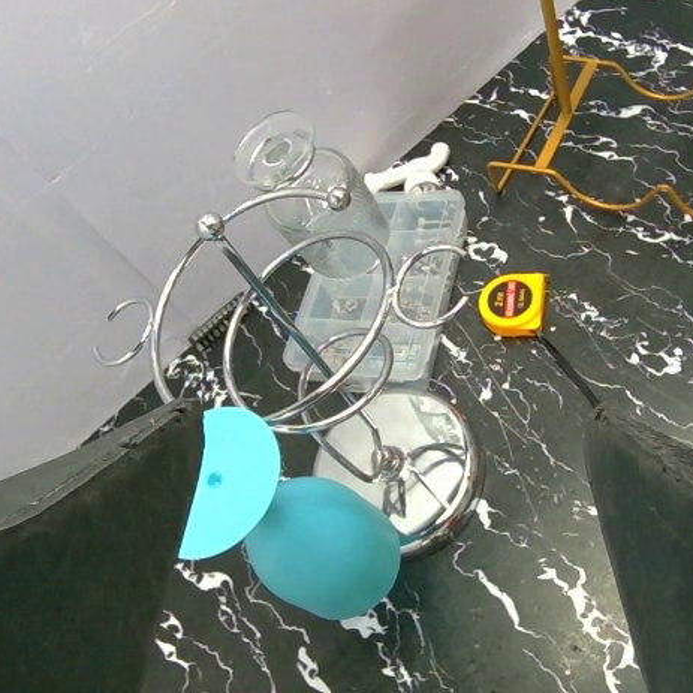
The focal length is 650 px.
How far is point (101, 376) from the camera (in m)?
0.652
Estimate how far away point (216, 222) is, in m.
0.302
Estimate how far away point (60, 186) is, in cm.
53.1
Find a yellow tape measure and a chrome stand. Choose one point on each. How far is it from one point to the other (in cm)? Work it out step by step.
Yellow tape measure: at (512, 300), depth ≈ 57.3 cm
Chrome stand: at (401, 454), depth ≈ 53.0 cm
Gap across the image ≈ 16.2 cm
Depth gap = 57.3 - 53.0 = 4.3 cm
Distance = sqrt(gap across the image^2 + depth gap^2) = sqrt(16.2^2 + 4.3^2) = 16.8 cm
